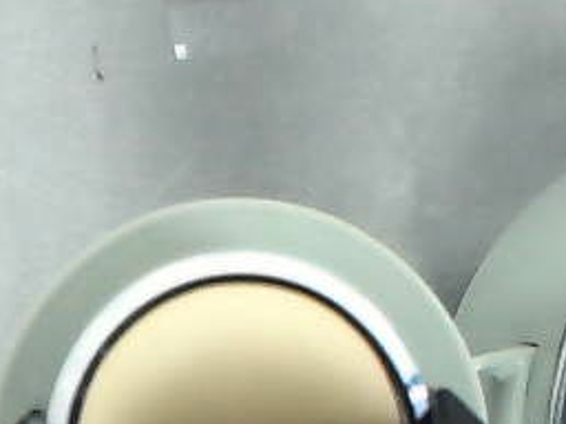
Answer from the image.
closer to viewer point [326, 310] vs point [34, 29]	Point [326, 310]
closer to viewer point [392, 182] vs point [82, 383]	Point [82, 383]
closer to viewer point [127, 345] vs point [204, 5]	Point [127, 345]
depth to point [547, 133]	0.41 m
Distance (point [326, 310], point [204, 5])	0.31 m
